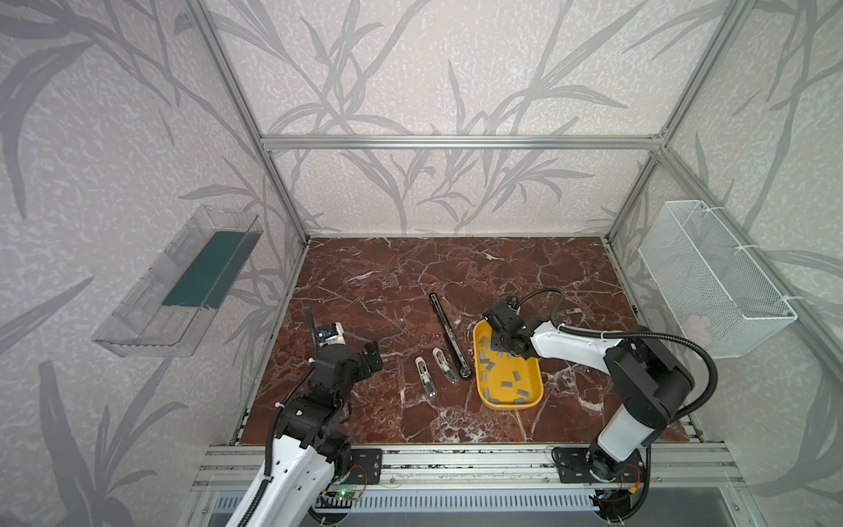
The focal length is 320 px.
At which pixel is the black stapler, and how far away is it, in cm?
(455, 349), 91.7 cm
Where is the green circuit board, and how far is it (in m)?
(345, 493), 0.724 m
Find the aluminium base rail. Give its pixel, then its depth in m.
(216, 467), 0.767 m
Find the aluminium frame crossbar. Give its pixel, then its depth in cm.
(267, 142), 95.1 cm
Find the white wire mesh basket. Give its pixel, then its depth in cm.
(719, 313), 77.4 cm
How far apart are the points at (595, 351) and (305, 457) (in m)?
0.498
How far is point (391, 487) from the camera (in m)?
0.734
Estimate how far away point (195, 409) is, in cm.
74.8
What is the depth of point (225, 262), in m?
0.667
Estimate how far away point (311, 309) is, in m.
1.039
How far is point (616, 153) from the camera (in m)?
1.025
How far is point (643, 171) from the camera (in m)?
1.047
